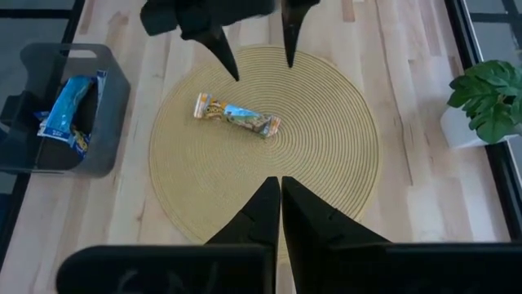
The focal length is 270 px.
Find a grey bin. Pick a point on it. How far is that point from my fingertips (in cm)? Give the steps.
Where the fingertips would meet: pixel (285, 190), depth ≈ 10.9 cm
Grey bin: pixel (33, 153), depth ≈ 41.1 cm
Forward = object depth - fingertip depth = 41.1 - 10.9 = 30.2 cm
Right of the fingertips ≈ -36.3 cm
Down from the fingertips ≈ -0.4 cm
Straight-line distance = sqrt(forward^2 + right^2 + down^2) = sqrt(30.2^2 + (-36.3)^2 + (-0.4)^2) = 47.2 cm
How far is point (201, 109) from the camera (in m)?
0.429
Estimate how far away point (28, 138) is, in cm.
40.2
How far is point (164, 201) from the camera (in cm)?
39.5
